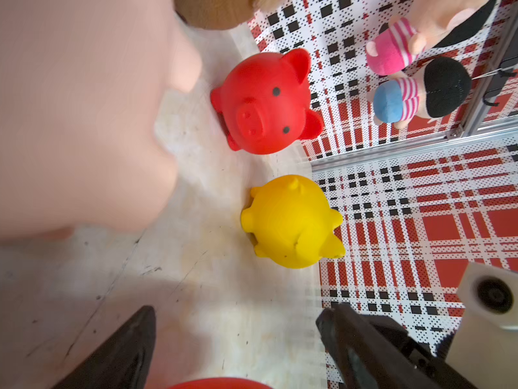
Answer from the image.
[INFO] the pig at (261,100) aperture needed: 9.8cm
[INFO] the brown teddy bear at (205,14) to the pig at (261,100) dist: 8.9cm
